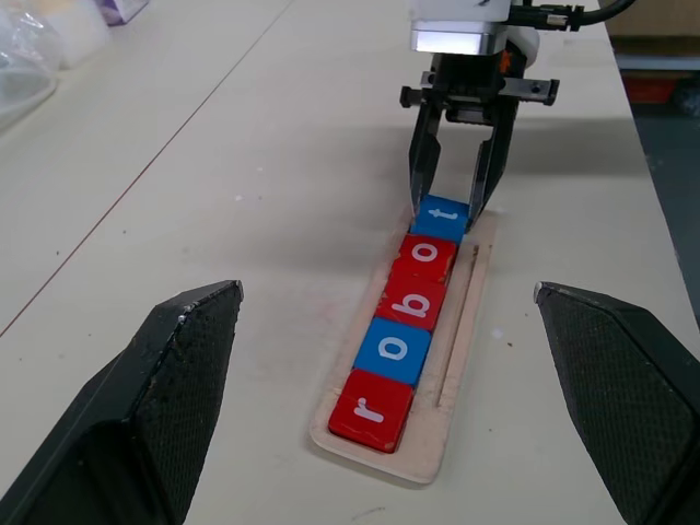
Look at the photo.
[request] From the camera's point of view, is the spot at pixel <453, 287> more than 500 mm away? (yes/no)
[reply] No.
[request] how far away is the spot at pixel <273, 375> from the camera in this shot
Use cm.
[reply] Around 21.3 cm.
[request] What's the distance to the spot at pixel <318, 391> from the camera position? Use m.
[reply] Around 0.206 m.
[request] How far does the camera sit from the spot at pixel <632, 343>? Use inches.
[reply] Around 2.7 in.
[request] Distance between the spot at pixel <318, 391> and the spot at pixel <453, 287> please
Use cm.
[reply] Around 9.2 cm.
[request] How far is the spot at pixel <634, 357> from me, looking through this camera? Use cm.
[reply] Around 6.8 cm.
